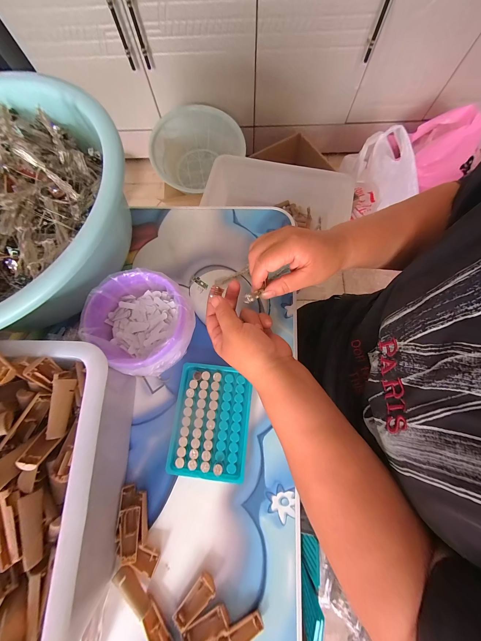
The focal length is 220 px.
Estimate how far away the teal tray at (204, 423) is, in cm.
27.9
